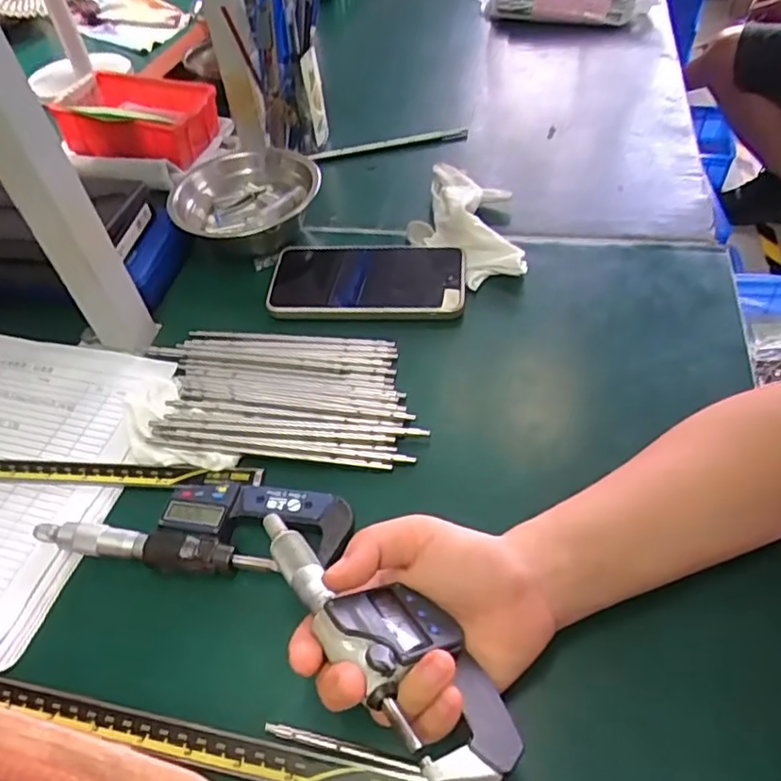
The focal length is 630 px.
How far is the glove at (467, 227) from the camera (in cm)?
54.6
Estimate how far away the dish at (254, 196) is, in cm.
56.2
